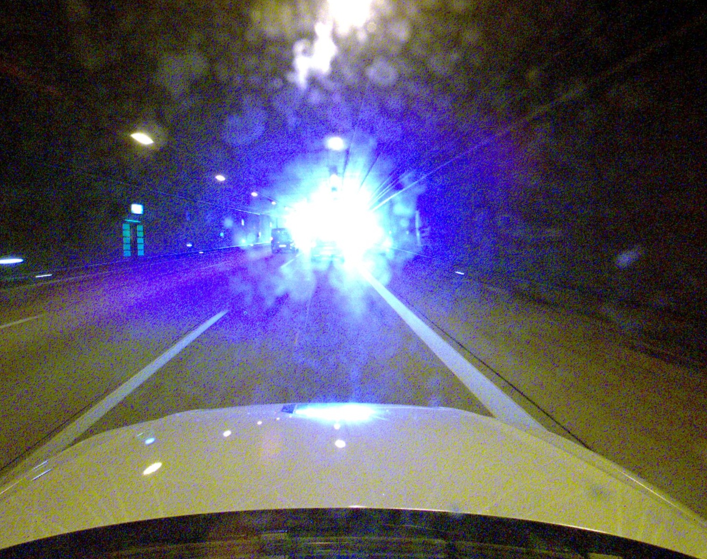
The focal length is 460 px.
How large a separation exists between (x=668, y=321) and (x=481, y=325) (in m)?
2.59

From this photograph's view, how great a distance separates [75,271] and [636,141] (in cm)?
1924

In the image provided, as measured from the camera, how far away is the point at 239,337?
6791mm

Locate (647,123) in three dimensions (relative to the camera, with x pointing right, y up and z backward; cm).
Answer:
(464, 247, -753)

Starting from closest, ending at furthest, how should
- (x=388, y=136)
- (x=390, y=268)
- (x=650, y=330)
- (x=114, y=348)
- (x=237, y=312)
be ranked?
1. (x=114, y=348)
2. (x=650, y=330)
3. (x=237, y=312)
4. (x=388, y=136)
5. (x=390, y=268)

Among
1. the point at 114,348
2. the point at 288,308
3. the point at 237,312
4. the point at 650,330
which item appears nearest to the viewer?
the point at 114,348

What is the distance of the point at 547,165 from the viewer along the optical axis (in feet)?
35.8

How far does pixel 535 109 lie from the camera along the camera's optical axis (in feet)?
34.1

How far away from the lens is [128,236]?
79.2 feet

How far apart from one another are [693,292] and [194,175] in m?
22.9

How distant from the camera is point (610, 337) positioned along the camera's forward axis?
7000mm

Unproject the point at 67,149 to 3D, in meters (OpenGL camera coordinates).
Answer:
(-10.55, 4.69, -15.60)

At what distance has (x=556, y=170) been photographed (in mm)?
10453

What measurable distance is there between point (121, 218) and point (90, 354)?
19.9 m

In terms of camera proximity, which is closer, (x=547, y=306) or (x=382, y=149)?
(x=547, y=306)

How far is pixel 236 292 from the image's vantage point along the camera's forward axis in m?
11.9

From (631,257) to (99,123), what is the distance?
45.0 feet

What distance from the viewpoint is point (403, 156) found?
2274 centimetres

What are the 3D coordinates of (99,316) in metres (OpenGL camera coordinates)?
(-4.89, -0.69, -8.49)

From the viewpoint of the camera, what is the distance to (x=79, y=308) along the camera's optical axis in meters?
9.56

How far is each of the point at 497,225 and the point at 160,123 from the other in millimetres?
10767

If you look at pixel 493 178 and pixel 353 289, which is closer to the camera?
pixel 353 289

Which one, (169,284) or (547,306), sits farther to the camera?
(169,284)
